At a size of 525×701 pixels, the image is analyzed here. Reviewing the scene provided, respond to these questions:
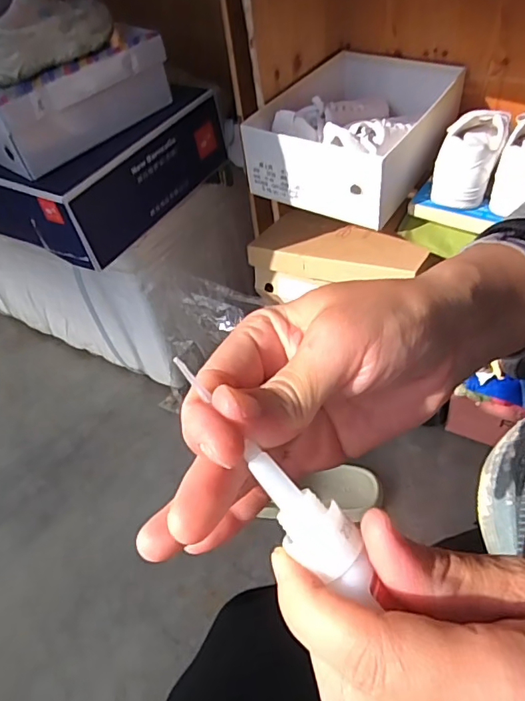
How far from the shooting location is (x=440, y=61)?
0.705 m

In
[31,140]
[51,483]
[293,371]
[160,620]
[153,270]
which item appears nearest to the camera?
[293,371]

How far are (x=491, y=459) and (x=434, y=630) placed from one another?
0.808ft

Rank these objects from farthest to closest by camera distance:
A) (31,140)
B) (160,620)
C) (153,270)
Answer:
(153,270), (160,620), (31,140)

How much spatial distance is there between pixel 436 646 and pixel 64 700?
0.701 metres

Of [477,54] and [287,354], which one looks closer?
[287,354]

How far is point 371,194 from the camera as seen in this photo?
595mm

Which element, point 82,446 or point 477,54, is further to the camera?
point 82,446

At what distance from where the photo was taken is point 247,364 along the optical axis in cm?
18.5

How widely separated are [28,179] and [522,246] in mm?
613

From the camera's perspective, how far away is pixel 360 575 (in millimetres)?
154

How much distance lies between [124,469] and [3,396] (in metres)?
0.327

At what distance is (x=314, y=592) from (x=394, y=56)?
2.670 ft

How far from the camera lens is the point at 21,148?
2.078ft

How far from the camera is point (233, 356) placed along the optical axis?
0.186 m

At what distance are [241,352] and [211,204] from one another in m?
0.718

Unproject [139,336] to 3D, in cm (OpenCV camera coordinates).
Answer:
(-21.1, -2.7, 90.6)

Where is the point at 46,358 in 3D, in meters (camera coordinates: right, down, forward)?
(-0.449, 0.014, 1.108)

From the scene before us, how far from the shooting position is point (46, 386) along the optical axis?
1049 mm

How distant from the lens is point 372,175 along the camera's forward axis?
579mm

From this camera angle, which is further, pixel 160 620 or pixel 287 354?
pixel 160 620

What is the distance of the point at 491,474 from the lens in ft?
1.128

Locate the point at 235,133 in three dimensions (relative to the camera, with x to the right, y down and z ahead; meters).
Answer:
(-0.042, -0.354, 0.816)
